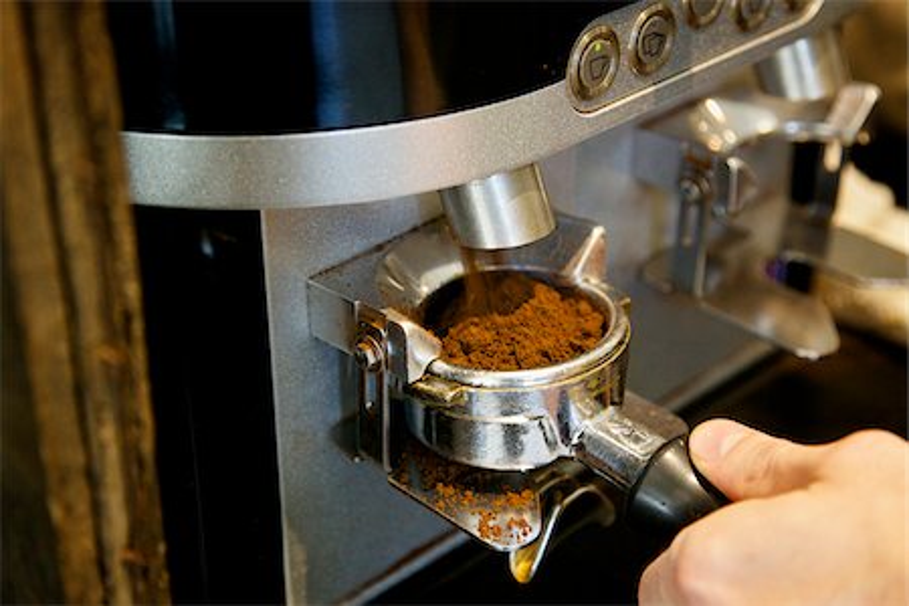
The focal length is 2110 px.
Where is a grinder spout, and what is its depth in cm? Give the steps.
Position in the image: (499, 211)
Edge pixels: (447, 217), (548, 203)
Apparent span = √((548 − 447)² + (217 − 203)²) = 102 px
Real span ≈ 3.5 cm
Depth = focal length × real span / apparent span = 2110 × 3.5 / 102 = 72.4 cm
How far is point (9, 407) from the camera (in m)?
0.629
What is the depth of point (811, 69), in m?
0.882
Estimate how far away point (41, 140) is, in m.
0.586
